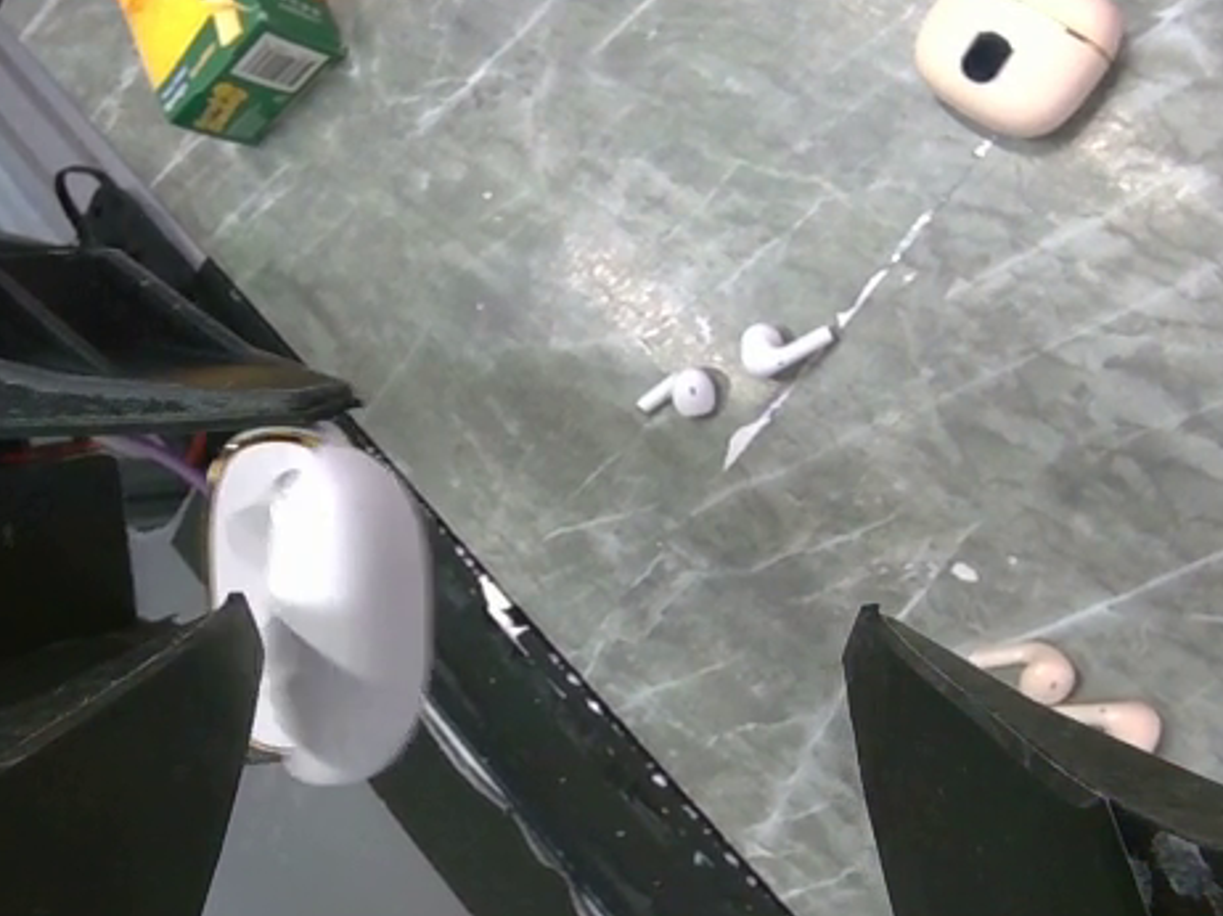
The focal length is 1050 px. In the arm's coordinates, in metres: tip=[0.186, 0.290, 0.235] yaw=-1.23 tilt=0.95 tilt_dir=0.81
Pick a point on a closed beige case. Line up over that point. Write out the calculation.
Closed beige case: pixel (1017, 41)
Where the gripper would land: (947, 528)
Gap right in the image ≈ 0.023 m
Gap up in the image ≈ 0.142 m
Image right, in the arm's axes = (cos(yaw), sin(yaw)) = (cos(-1.23), sin(-1.23)) = (0.334, -0.942)
Image up, in the arm's axes = (-sin(yaw), cos(yaw)) = (0.942, 0.334)
Move = gap right · image right + gap up · image up = 0.023 · (0.334, -0.942) + 0.142 · (0.942, 0.334) = (0.141, 0.026) m
New position = tip + move = (0.186, 0.290) + (0.141, 0.026) = (0.327, 0.316) m
Distance to move = √(0.141² + 0.026²) = 0.143 m
Lined up already (within 0.02 m)? 0.143 ≥ 0.02, so no
